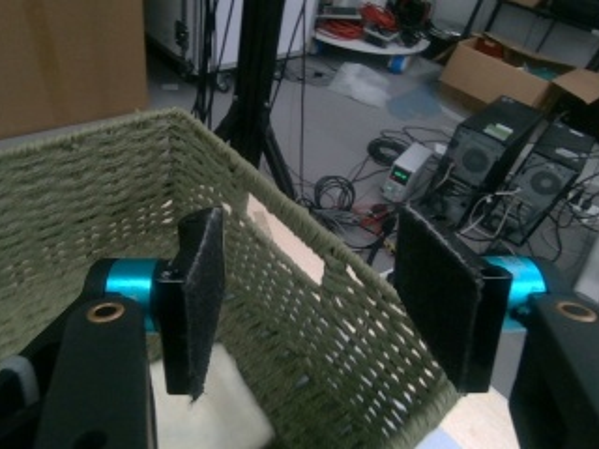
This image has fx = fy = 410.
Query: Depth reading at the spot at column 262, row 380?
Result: ~10.8 inches
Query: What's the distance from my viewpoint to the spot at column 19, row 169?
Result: ~9.5 inches
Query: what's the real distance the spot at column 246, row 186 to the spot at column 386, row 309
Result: ~4.6 inches
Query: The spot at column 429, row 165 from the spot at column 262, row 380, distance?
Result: ~55.6 inches
